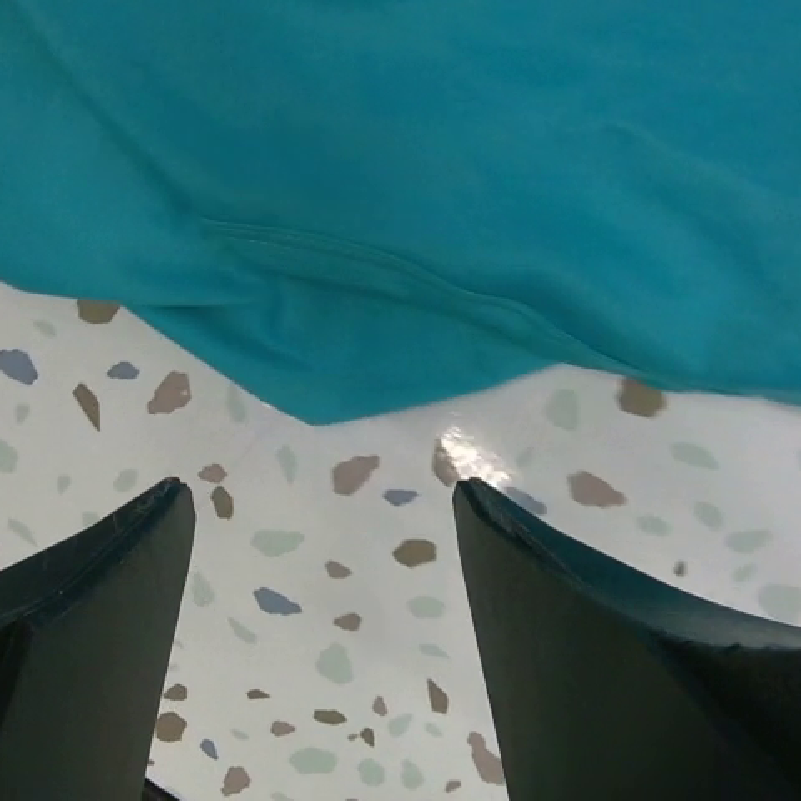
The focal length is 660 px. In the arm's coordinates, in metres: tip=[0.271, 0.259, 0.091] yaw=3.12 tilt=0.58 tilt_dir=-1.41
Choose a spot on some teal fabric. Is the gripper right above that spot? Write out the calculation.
Teal fabric: at (374, 204)
Spot straight below the gripper: (350, 395)
Offset right in the picture ≈ 0.008 m
Offset up in the picture ≈ 0.061 m
Picture right, in the arm's axes = (cos(yaw), sin(yaw)) = (cos(3.12), sin(3.12)) = (-1.000, 0.022)
Picture up, in the arm's axes = (-sin(yaw), cos(yaw)) = (-0.022, -1.000)
Move = offset right × picture right + offset up × picture up = 0.008 × (-1.000, 0.022) + 0.061 × (-0.022, -1.000) = (-0.009, -0.061) m
Goal = tip + move = (0.271, 0.259) + (-0.009, -0.061) = (0.262, 0.198) m
Length of the move = √((-0.009)² + (-0.061)²) = 0.062 m
Lined up (within 0.02 m)? 0.062 ≥ 0.02, so no
